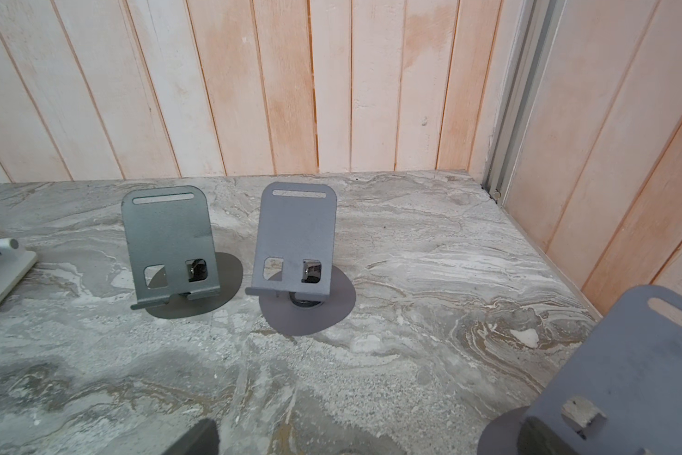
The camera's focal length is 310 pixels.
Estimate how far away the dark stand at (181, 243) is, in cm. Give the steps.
Actual span ~ 10.2 cm
Opposite edges: (176, 186), (189, 317)
Span in pixels = sqrt((189 - 176)**2 + (317 - 186)**2) = 132 px
Distance from the camera = focal length * actual span / span in pixels = 310 * 10.2 / 132 = 24.0 cm
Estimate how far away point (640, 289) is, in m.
0.135
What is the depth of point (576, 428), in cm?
14.1
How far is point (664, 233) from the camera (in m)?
0.276
